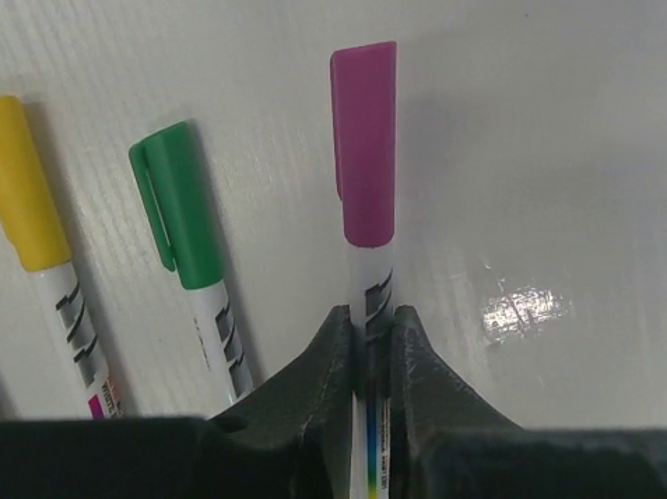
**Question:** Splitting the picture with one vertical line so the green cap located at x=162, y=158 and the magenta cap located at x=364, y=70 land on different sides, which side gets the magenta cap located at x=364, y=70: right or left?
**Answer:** right

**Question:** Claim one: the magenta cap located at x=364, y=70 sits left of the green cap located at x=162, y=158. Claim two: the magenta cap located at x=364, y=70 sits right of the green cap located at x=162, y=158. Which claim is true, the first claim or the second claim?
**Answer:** the second claim

